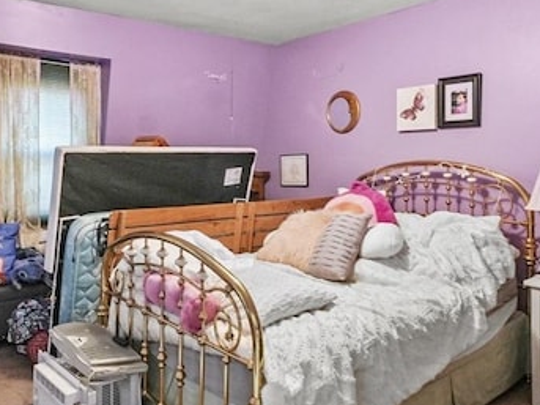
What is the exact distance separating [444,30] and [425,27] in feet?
0.53

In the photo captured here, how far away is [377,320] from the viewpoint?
6.95 feet

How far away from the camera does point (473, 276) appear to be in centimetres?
277

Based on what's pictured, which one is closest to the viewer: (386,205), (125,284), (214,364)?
(214,364)

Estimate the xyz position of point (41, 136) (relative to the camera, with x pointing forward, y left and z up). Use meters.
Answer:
(3.85, 1.83, 0.53)

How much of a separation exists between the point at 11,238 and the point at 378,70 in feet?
10.2

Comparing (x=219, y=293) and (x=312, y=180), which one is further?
(x=312, y=180)

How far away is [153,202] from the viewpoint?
334 centimetres

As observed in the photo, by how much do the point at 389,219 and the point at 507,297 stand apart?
0.81 meters

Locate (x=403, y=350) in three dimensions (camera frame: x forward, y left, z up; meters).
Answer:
(2.18, -0.57, -0.63)

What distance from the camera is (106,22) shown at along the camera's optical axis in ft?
12.7

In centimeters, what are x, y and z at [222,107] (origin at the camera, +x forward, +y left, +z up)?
(466, 46, 92)

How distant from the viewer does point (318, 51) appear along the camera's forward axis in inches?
176

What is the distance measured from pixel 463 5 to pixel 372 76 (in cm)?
88

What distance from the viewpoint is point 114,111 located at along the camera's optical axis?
4.00 meters

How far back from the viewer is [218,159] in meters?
3.58

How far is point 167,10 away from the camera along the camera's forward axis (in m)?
3.75

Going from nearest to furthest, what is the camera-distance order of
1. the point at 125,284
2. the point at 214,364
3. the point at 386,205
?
the point at 214,364 → the point at 125,284 → the point at 386,205

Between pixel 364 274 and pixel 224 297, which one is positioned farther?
pixel 364 274

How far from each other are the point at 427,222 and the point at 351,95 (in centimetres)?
147

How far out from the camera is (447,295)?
2.55 meters

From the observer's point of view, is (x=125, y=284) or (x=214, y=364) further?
(x=125, y=284)

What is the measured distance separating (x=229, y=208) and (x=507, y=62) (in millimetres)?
2101
